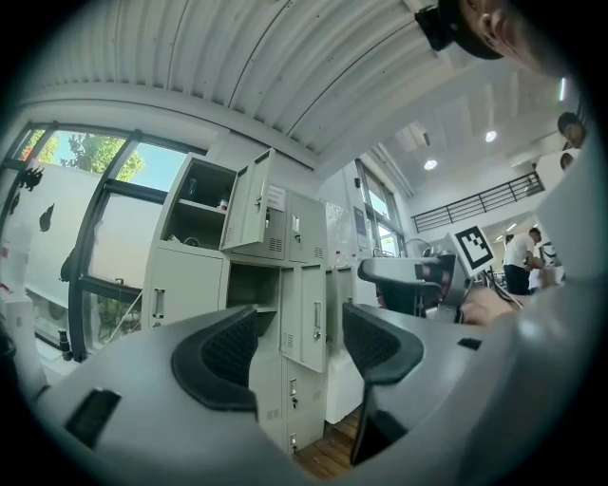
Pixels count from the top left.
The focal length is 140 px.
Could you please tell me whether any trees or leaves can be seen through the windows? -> Yes, green foliage is visible.
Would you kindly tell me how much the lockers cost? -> The photo can't show their price.
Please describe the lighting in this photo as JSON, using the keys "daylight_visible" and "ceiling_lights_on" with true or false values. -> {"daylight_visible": true, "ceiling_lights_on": true}
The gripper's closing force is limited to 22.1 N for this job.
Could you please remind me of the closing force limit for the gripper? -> 22.1 N
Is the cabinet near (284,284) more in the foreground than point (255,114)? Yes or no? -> yes
